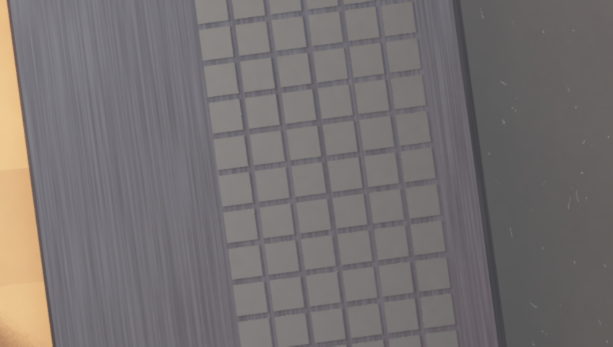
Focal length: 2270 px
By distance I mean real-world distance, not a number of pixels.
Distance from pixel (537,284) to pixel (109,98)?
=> about 24.0cm
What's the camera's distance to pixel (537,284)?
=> about 112.8cm
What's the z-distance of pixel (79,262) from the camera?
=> about 117.2cm
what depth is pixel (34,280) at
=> about 118.4cm
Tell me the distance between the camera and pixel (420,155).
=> about 117.1cm
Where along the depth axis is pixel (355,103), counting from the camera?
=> about 117.2cm
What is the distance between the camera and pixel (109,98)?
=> about 117.2cm
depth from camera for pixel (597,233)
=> about 107.3cm
